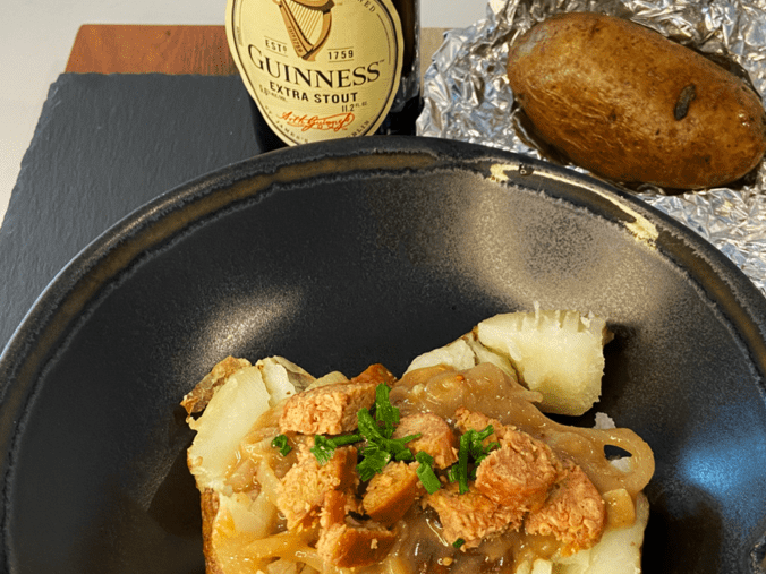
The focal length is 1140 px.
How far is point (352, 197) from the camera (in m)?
0.412
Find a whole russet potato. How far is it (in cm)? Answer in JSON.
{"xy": [635, 102], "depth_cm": 47.3}
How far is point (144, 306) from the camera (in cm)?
39.6
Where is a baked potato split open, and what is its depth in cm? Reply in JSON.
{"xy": [423, 520], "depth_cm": 35.1}
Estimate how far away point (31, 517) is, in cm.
35.1
